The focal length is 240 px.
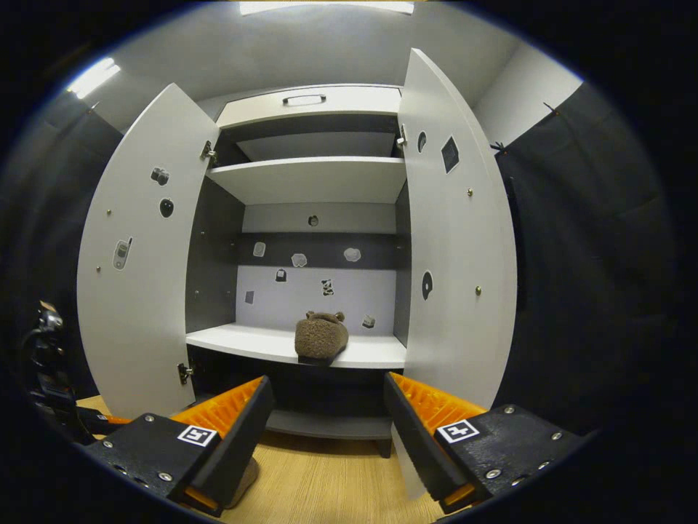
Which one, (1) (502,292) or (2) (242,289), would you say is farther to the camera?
(2) (242,289)

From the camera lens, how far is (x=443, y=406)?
9.2cm

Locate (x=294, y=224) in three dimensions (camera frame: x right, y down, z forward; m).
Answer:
(-0.174, -0.139, 0.730)

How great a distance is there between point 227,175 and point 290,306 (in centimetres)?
47.7

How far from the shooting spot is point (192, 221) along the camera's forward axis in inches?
16.92

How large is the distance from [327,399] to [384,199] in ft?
2.247

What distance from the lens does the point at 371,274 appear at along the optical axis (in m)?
0.706

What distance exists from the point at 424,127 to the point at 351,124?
30.1 cm

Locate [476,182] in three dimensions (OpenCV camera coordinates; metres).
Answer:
(0.122, -0.085, 0.184)

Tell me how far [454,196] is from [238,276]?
68.9 centimetres

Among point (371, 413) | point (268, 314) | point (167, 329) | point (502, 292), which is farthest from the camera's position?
point (268, 314)

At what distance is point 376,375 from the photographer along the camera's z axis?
2.089 feet

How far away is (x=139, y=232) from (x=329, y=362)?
16.78 inches

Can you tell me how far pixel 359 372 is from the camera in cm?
63.9

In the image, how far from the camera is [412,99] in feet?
1.070

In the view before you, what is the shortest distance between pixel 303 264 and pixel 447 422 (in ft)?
2.186

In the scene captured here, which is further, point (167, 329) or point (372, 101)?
point (372, 101)

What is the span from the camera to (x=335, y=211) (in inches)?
28.96

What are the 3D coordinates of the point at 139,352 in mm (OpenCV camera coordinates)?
(-365, 182, 251)

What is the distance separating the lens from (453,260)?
0.803 ft

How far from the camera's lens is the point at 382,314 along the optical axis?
27.17 inches

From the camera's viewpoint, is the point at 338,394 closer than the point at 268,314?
Yes

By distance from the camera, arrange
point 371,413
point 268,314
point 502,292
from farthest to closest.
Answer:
1. point 268,314
2. point 371,413
3. point 502,292
